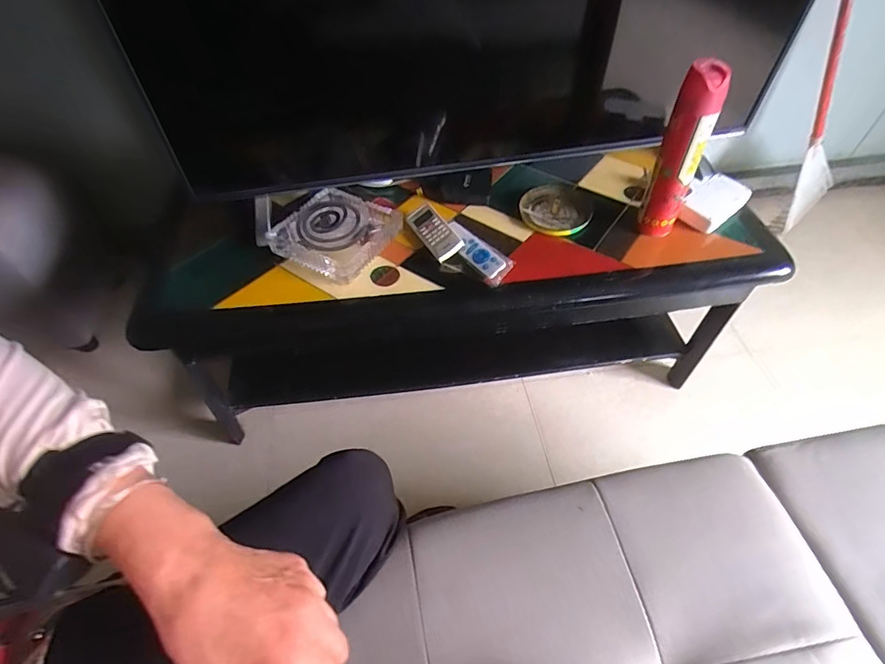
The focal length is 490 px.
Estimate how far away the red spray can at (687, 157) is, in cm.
81.1
